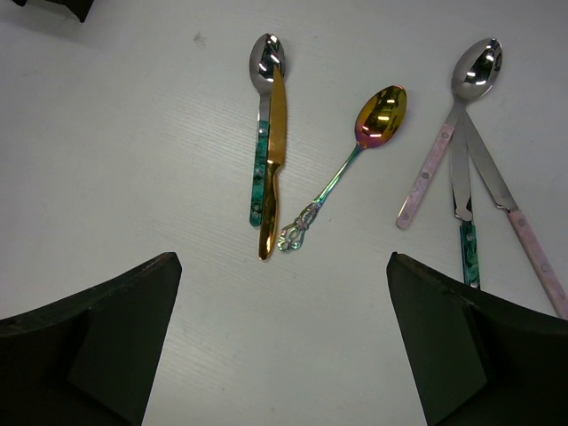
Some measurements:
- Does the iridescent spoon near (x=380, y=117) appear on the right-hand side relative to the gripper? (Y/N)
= Y
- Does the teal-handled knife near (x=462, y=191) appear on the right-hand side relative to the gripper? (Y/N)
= Y
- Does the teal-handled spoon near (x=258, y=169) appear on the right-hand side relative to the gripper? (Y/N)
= N
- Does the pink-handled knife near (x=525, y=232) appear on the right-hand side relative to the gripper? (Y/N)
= Y
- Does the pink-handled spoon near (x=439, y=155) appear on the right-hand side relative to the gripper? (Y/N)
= Y
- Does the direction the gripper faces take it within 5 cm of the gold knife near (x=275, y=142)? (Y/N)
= N
